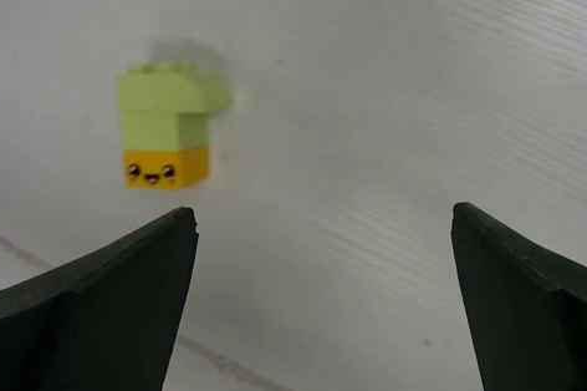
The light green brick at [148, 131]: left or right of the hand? left
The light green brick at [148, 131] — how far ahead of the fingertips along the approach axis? approx. 81mm
